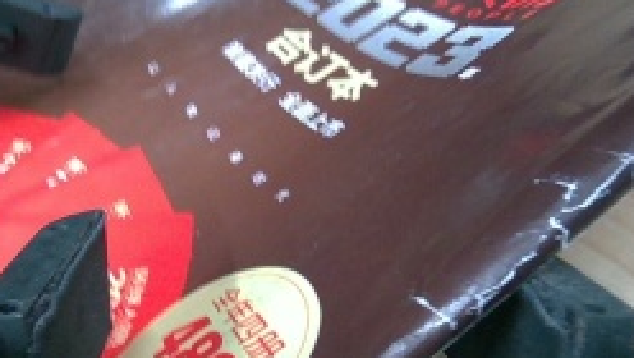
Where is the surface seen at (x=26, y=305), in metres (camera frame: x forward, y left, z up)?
(0.061, 0.034, -0.015)

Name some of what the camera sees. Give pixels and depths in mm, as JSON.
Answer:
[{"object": "cover", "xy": [262, 162], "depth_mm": 129}]

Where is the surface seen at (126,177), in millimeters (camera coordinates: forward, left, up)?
(142, 51, 0)

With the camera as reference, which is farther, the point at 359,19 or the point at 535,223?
the point at 359,19

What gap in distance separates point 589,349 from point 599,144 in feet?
0.09

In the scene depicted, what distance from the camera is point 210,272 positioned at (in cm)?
10.2

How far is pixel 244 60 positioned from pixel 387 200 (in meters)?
0.09

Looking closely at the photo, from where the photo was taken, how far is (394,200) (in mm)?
97

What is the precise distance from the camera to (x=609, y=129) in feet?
0.28

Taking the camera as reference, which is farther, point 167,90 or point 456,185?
point 167,90

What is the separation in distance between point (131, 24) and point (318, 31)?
0.07 meters

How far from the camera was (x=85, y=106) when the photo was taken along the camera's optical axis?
0.17 m

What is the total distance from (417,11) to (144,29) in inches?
3.56

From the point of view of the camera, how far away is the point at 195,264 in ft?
0.35

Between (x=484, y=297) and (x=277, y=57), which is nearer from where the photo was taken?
(x=484, y=297)

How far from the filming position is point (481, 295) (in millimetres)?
75

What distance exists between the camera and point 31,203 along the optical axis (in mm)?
148

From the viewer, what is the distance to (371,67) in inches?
5.69
